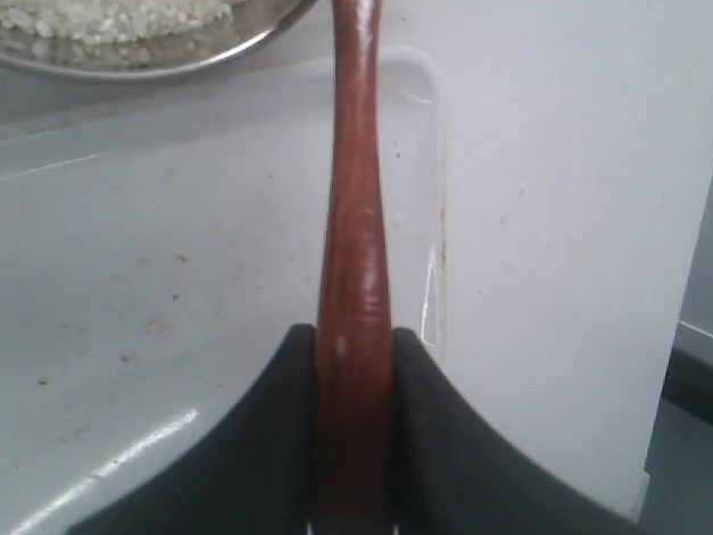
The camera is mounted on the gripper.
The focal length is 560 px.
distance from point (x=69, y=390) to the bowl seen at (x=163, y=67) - 129 mm
